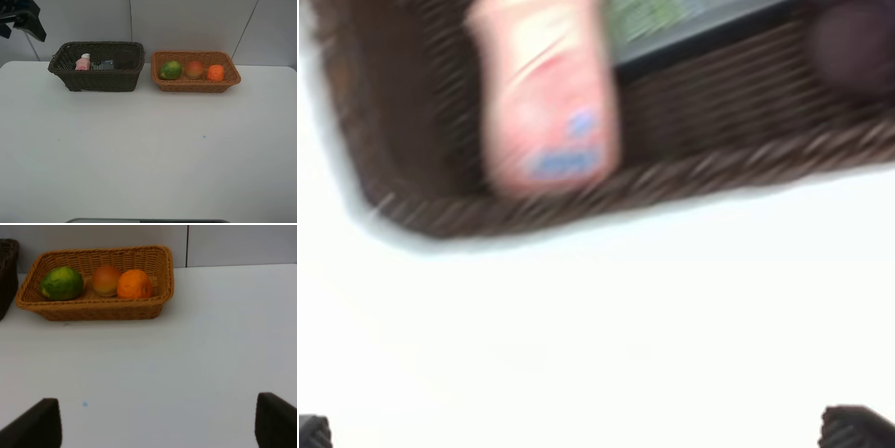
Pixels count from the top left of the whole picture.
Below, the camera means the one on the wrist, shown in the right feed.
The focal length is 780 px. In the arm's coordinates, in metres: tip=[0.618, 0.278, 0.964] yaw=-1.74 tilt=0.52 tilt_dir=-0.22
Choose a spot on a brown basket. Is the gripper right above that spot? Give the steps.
Brown basket: pixel (648, 189)
Going straight down, the gripper lands at: (544, 369)
Gap right in the image ≈ 0.034 m
Gap up in the image ≈ 0.066 m
Image right, in the arm's axes = (cos(yaw), sin(yaw)) = (cos(-1.74), sin(-1.74)) = (-0.168, -0.986)
Image up, in the arm's axes = (-sin(yaw), cos(yaw)) = (0.986, -0.168)
Move = gap right · image right + gap up · image up = 0.034 · (-0.168, -0.986) + 0.066 · (0.986, -0.168) = (0.059, -0.045) m
New position = tip + move = (0.618, 0.278) + (0.059, -0.045) = (0.677, 0.233) m
Length of the move = √(0.059² + (-0.045)²) = 0.074 m
Lined up (within 0.02 m)? 0.074 ≥ 0.02, so no
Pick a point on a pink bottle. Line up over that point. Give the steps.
Pink bottle: pixel (543, 92)
Going straight down, the gripper lands at: (544, 369)
Gap right in the image ≈ 0.000 m
Gap up in the image ≈ 0.114 m
Image right, in the arm's axes = (cos(yaw), sin(yaw)) = (cos(-1.74), sin(-1.74)) = (-0.168, -0.986)
Image up, in the arm's axes = (-sin(yaw), cos(yaw)) = (0.986, -0.168)
Move = gap right · image right + gap up · image up = 0.000 · (-0.168, -0.986) + 0.114 · (0.986, -0.168) = (0.112, -0.019) m
New position = tip + move = (0.618, 0.278) + (0.112, -0.019) = (0.730, 0.259) m
Length of the move = √(0.112² + (-0.019)²) = 0.114 m
Already lined up (within 0.02 m)? 0.114 ≥ 0.02, so no
